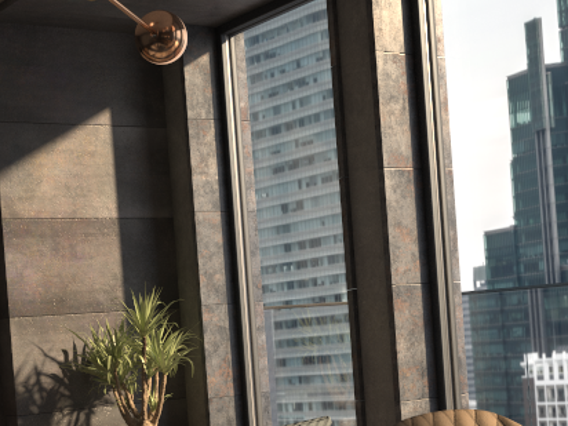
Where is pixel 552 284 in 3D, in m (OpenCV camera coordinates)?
(1.27, 0.34, 5.74)

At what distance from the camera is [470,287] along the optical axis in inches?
244

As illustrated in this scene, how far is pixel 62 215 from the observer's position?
769cm

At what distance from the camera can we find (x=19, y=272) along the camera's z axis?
748 cm

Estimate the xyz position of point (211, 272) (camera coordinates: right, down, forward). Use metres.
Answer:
(-0.47, 0.39, 7.87)

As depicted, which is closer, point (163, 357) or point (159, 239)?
point (163, 357)

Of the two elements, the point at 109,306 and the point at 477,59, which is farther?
the point at 109,306

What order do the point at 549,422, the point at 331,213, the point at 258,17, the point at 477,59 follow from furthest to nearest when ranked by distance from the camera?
1. the point at 258,17
2. the point at 331,213
3. the point at 477,59
4. the point at 549,422

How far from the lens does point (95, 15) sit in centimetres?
763

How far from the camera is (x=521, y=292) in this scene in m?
5.90

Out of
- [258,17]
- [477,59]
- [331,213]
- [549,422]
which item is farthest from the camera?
[258,17]

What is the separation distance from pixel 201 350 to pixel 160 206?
102cm

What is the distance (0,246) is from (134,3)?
167cm

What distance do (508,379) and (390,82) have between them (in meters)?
1.65

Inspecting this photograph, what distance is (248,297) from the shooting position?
25.9 feet

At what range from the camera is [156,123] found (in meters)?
8.16

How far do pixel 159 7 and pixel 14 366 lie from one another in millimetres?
2345

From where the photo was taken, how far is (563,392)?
18.6 ft

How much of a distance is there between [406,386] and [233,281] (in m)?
2.04

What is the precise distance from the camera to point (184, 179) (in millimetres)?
8010

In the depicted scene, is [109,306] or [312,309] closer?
[312,309]

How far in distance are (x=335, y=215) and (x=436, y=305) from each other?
1031mm

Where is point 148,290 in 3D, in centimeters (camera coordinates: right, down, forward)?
(-89, 51, 797)
